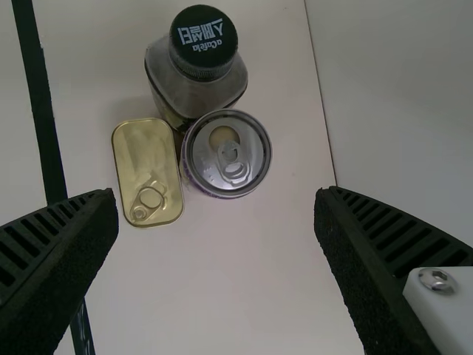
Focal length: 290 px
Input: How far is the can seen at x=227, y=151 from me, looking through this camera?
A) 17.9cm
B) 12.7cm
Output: A
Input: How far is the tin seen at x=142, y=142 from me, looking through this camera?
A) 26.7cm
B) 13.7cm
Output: A
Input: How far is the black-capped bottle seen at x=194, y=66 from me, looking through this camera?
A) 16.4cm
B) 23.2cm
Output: A
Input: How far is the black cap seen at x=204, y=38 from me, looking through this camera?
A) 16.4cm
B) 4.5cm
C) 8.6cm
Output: A
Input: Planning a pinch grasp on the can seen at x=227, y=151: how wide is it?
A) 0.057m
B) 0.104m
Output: A
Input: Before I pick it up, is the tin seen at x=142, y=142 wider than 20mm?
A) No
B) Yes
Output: B
